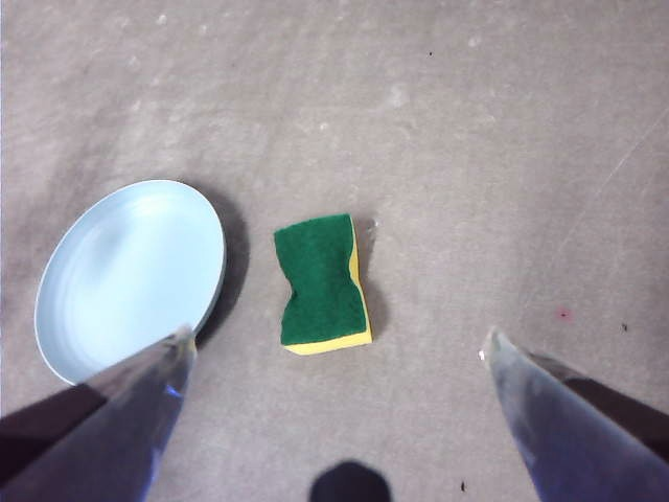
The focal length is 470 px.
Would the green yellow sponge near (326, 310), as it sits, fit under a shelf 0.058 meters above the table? yes
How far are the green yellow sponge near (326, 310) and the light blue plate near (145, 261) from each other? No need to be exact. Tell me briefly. Approximately 0.21 meters.
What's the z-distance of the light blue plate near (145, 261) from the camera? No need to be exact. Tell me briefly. Approximately 0.46 meters.
